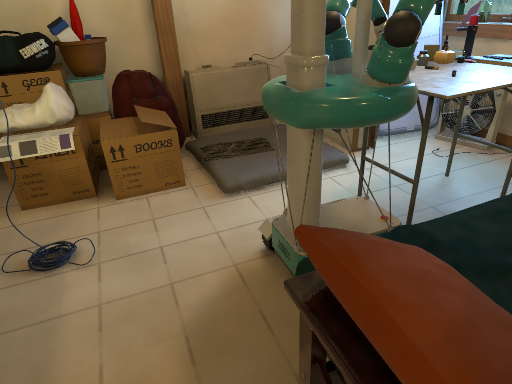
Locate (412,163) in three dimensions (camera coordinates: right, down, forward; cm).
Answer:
(115.7, -21.1, 263.2)

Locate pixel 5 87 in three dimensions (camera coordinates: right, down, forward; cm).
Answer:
(-169.0, -70.5, 240.1)

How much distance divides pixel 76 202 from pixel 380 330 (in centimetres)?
229.1

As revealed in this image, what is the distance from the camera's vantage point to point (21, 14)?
2681mm

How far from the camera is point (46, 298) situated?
1.568 meters

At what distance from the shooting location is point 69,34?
257.2cm

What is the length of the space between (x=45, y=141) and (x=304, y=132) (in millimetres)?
1685

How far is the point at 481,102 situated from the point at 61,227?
3141 mm

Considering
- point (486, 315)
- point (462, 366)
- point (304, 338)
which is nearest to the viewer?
point (462, 366)

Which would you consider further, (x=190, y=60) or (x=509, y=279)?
(x=190, y=60)

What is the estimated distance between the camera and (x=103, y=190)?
8.170 ft

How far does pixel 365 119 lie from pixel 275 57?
2645 millimetres

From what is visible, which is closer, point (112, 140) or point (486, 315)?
point (486, 315)

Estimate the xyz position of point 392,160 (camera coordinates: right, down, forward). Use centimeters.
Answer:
(103.5, -23.9, 269.8)

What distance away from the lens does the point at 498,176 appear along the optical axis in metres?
2.380

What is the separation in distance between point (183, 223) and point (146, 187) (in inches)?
19.74

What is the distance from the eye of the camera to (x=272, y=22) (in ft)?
11.171

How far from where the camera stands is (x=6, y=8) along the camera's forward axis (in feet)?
8.641

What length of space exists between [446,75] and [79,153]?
2.142 metres

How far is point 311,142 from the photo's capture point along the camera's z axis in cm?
128.0

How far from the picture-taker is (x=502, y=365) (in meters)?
0.464

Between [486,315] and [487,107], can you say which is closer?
[486,315]

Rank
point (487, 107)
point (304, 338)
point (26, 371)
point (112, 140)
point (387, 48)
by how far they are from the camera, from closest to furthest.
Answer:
1. point (304, 338)
2. point (387, 48)
3. point (26, 371)
4. point (112, 140)
5. point (487, 107)
